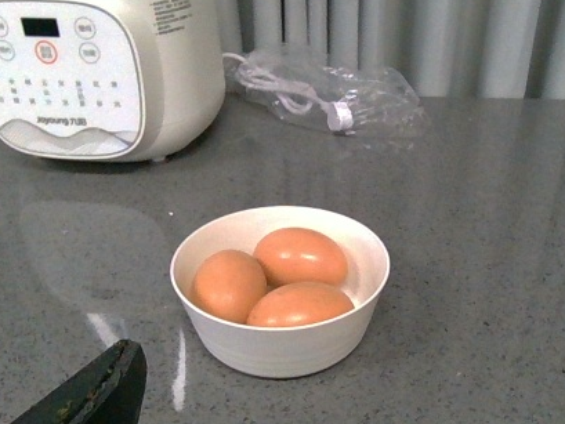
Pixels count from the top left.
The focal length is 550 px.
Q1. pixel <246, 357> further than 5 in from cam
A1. Yes

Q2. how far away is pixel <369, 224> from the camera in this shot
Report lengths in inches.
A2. About 16.9 in

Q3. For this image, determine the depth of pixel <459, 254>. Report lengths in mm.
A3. About 387 mm

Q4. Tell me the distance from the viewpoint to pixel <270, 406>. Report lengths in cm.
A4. About 27.0 cm

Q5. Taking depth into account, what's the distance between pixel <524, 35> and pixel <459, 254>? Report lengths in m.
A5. About 0.426 m

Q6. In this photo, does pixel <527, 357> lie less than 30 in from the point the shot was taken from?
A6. Yes

